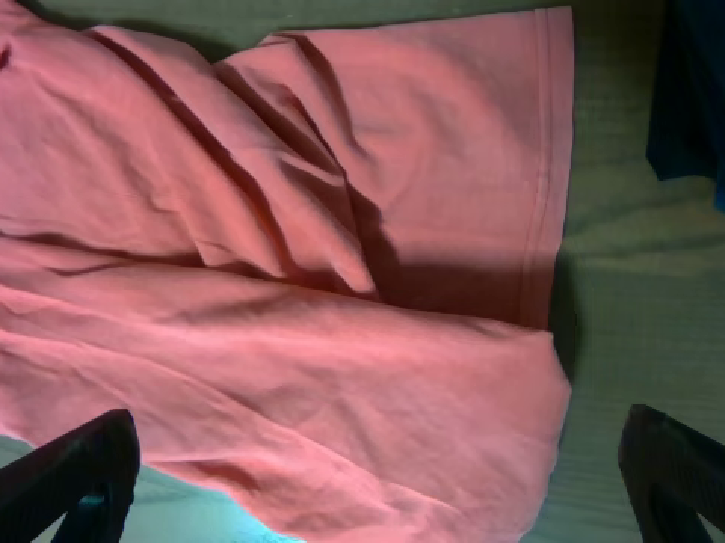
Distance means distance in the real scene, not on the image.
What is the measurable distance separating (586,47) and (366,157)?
0.432 ft

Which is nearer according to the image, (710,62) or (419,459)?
(710,62)

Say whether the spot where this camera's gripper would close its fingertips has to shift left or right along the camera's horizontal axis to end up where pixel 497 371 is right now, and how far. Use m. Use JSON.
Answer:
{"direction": "right", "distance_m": 0.066}

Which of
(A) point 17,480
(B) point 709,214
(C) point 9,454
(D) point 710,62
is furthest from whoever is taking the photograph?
(C) point 9,454

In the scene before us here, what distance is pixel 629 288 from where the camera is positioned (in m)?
0.26

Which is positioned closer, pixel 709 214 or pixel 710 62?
pixel 710 62

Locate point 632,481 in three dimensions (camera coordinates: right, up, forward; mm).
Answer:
(51, -40, 91)

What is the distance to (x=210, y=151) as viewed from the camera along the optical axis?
287mm

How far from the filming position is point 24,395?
0.33 meters

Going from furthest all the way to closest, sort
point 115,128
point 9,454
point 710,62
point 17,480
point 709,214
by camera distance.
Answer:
1. point 9,454
2. point 115,128
3. point 709,214
4. point 710,62
5. point 17,480

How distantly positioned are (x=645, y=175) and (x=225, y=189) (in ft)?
0.76

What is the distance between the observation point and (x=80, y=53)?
0.31 m

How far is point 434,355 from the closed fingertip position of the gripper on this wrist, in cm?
16.4

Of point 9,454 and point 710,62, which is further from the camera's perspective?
point 9,454

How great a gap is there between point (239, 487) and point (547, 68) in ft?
1.01

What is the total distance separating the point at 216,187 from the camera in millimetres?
287

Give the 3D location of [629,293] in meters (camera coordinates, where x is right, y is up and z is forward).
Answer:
(0.146, -0.012, 0.264)

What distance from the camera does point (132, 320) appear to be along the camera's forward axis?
30.6 centimetres

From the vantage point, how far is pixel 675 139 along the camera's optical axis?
23.4cm

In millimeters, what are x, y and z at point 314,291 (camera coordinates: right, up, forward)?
(-27, -11, 276)

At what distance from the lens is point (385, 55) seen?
0.899 ft

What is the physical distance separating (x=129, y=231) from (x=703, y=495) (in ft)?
1.06

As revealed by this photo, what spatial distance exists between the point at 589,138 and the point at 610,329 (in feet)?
0.35

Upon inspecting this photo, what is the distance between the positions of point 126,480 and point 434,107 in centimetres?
23.9

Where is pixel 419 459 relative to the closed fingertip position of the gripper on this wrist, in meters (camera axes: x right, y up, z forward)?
(0.030, -0.071, 0.179)

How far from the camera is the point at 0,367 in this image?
331 mm

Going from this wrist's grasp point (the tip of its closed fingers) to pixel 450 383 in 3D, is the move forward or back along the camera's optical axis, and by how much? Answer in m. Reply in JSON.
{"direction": "forward", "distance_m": 0.163}
